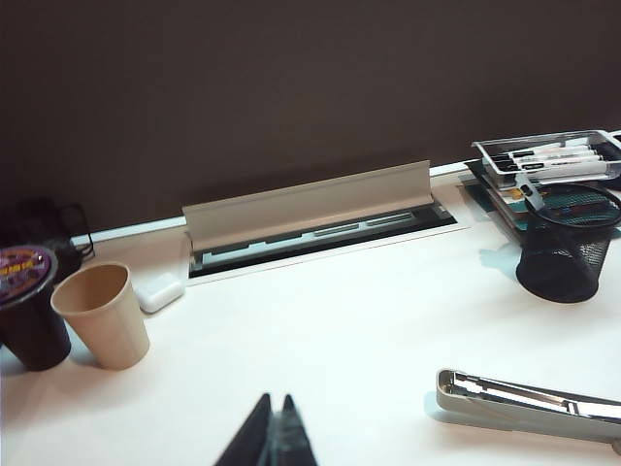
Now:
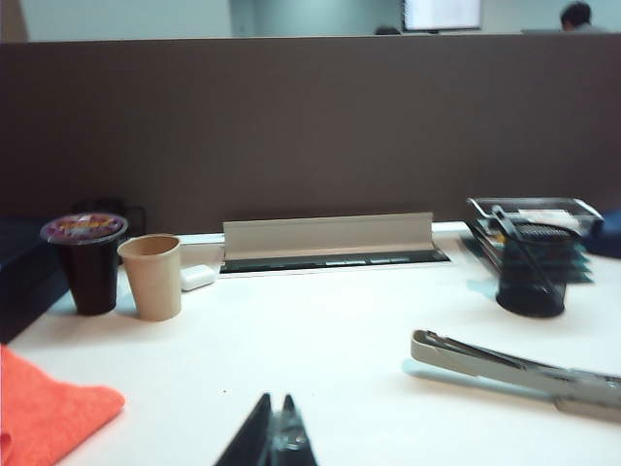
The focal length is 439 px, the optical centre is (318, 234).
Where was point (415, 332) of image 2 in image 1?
[441, 373]
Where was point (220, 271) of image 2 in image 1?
[189, 274]
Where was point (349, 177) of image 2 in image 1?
[327, 129]
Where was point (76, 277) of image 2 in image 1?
[9, 338]
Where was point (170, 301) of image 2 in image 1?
[133, 346]
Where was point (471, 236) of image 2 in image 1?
[474, 180]
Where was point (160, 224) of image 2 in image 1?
[104, 216]
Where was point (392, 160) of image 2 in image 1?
[377, 102]
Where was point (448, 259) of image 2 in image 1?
[454, 220]
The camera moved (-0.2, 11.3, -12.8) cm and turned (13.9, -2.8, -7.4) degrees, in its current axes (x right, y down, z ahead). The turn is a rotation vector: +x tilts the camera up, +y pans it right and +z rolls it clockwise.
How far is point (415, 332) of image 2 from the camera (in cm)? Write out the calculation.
Match in image 1: (441, 373)
Lens distortion: small
Without the rotation = (441, 373) rotated by (-13.9, 2.8, 7.4) degrees = (452, 525)
Shift in y = 525 - 332 = 193 px
Pixels from centre = 525 - 234 = 291 px
Depth = (focal length * move down - pixels from centre * move ahead) / shift = (439 * 11.3 - 291 * (-12.8)) / 193 = (4960.7 - (-3724.8)) / 193 = 8685.5 / 193 = 45.0 cm
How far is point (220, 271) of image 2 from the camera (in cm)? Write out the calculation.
Match in image 1: (189, 274)
Lens distortion: small
Without the rotation = (189, 274) rotated by (-13.9, 2.8, 7.4) degrees = (195, 368)
Shift in y = 368 - 271 = 97 px
Pixels from centre = 368 - 234 = 134 px
Depth = (focal length * move down - pixels from centre * move ahead) / shift = (439 * 11.3 - 134 * (-12.8)) / 97 = (4960.7 - (-1715.2)) / 97 = 6675.9 / 97 = 68.8 cm
